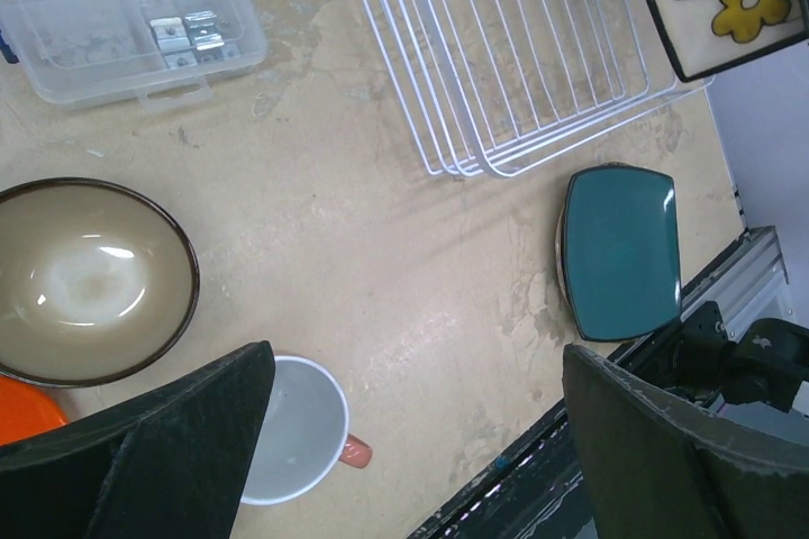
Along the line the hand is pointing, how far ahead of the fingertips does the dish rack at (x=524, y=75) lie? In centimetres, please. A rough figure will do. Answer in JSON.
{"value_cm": 40}
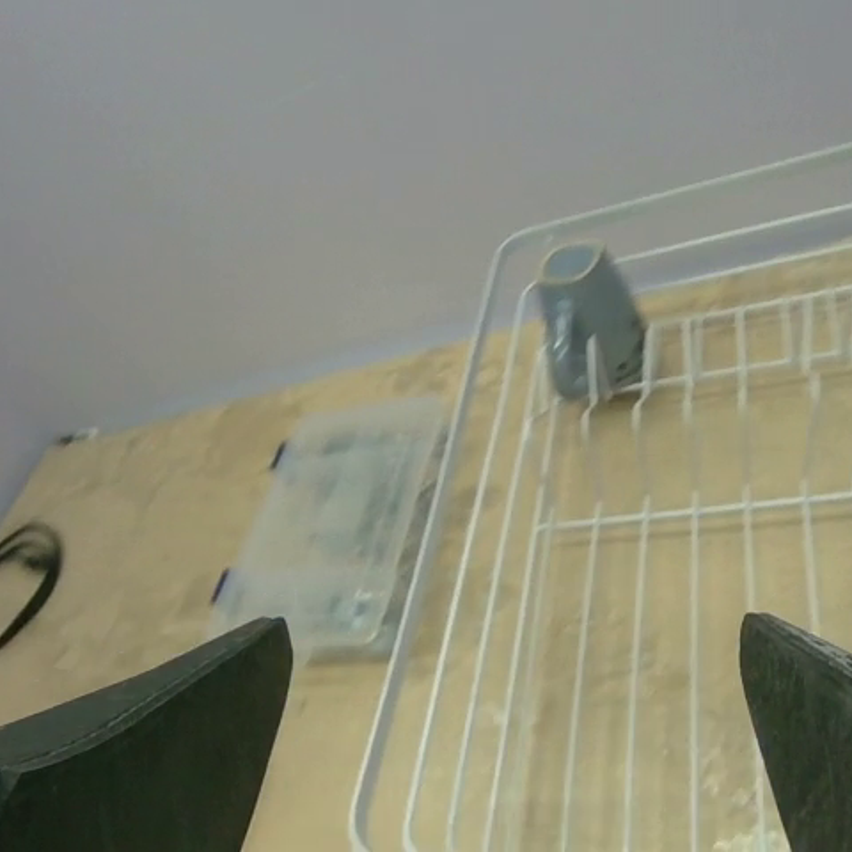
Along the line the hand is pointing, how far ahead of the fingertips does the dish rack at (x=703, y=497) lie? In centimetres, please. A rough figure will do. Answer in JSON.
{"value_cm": 24}
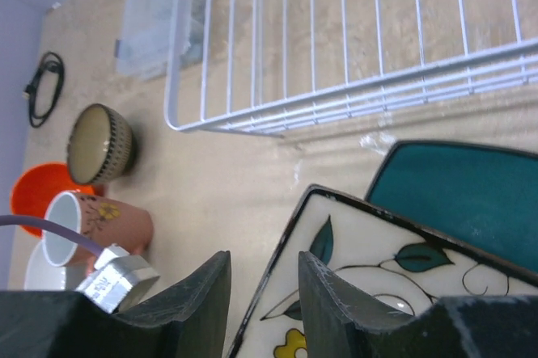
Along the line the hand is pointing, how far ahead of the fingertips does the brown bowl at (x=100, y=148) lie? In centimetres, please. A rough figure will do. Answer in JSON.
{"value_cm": 27}
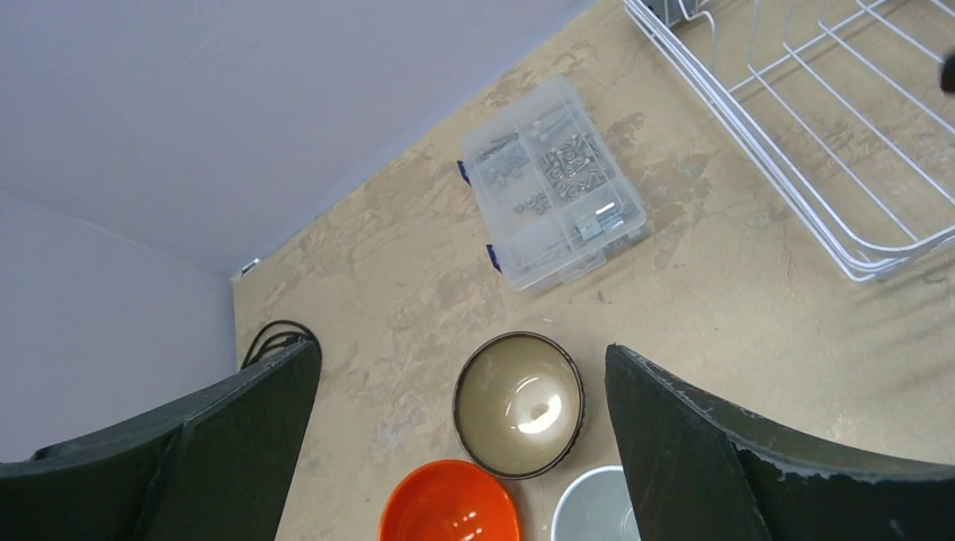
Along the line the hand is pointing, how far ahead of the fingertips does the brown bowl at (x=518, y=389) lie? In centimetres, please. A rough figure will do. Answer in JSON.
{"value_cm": 13}
